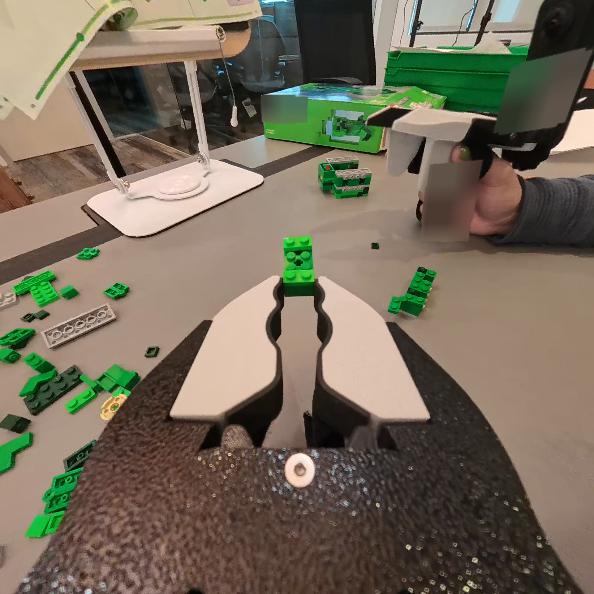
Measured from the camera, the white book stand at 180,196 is 356 mm away.
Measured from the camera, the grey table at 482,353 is 186 mm away.
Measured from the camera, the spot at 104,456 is 55 mm away.
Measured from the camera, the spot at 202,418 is 63 mm away.
